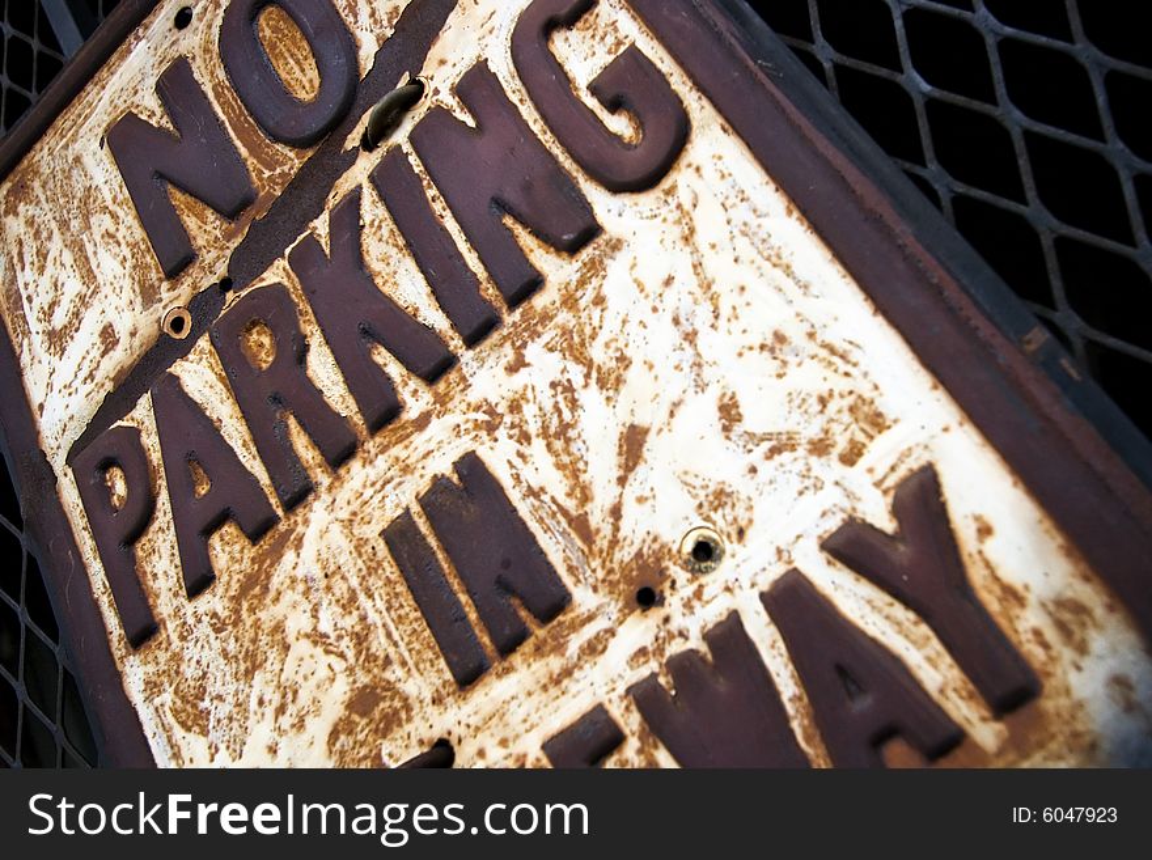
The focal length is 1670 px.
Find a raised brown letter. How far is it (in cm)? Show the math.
Position in the image: (500, 183)
Edge pixels: (456, 87), (540, 283)
Span in the image = √((540 − 456)² + (283 − 87)²) = 213 px
Physical span ≈ 6.5 cm
Distance from the camera = focal length × physical span / span in the image = 1670 × 6.5 / 213 = 51.0 cm
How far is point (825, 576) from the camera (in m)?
0.447
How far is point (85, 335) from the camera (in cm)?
59.0
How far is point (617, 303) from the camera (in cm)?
48.7
